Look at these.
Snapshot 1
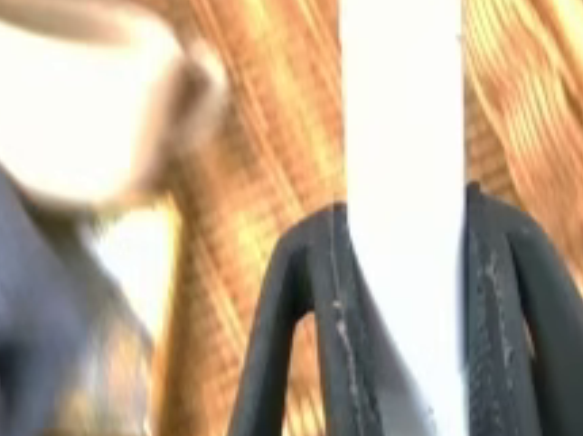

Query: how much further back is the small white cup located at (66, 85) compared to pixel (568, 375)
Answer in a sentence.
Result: Subtracting the depth of pixel (568, 375) from that of the small white cup located at (66, 85) gives 116 mm.
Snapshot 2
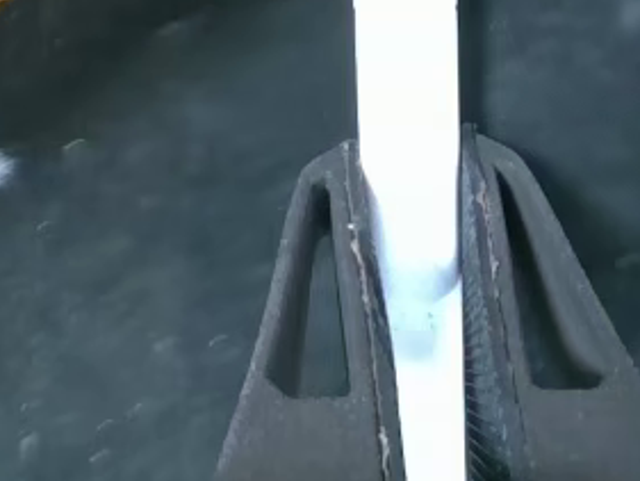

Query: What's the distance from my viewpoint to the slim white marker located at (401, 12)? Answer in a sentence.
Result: In camera coordinates, the slim white marker located at (401, 12) has a depth of 101 mm.
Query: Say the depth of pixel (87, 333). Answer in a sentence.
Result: The camera sees pixel (87, 333) at a depth of 136 mm.
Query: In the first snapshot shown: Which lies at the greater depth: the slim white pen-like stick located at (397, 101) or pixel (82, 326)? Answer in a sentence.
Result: Out of the slim white pen-like stick located at (397, 101) and pixel (82, 326), the one further from the camera is pixel (82, 326).
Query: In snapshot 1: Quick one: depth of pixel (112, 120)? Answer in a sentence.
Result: From where the picture was taken, pixel (112, 120) is about 210 mm away.
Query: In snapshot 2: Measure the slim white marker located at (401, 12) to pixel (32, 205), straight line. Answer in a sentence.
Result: The segment joining the slim white marker located at (401, 12) and pixel (32, 205) has a length of 74 mm.
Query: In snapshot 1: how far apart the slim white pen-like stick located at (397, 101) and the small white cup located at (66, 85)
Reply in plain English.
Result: Straight-line distance, the slim white pen-like stick located at (397, 101) to the small white cup located at (66, 85): 118 mm.
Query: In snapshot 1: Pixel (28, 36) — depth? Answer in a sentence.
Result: In camera coordinates, pixel (28, 36) has a depth of 209 mm.
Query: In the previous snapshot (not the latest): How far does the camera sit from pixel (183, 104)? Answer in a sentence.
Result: From where the picture was taken, pixel (183, 104) is about 250 mm away.
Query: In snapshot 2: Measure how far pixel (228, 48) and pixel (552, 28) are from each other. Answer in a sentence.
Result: Going straight from pixel (228, 48) to pixel (552, 28) covers 54 mm.
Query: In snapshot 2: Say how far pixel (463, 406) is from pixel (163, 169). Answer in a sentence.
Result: In the real scene, pixel (463, 406) and pixel (163, 169) are separated by 64 mm, point to point.
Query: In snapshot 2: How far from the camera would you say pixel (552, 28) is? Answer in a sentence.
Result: Relative to the camera, pixel (552, 28) sits at a depth of 118 mm.
